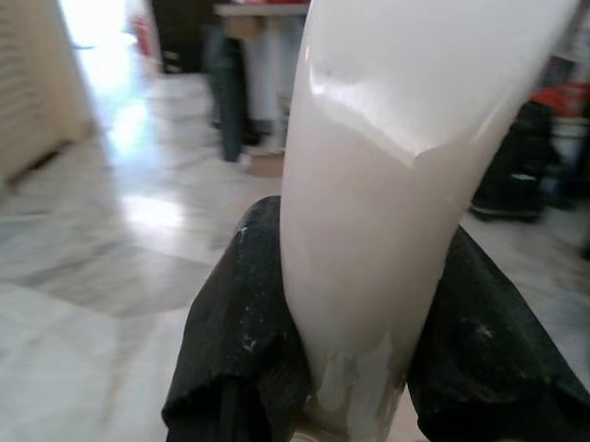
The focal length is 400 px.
- camera range to the point at 531,317: 2.8 in
- camera range to the point at 316,363: 2.5 in
- camera range to the point at 383,393: 2.6 in
- camera range to the point at 493,49: 2.5 in
- camera range to the point at 390,415: 2.9 in
- camera range to the point at 24,399: 34.9 in
- 3D distance between the point at 531,317 and the point at 24,399: 43.7 in
- depth of the point at 87,403: 34.7 in
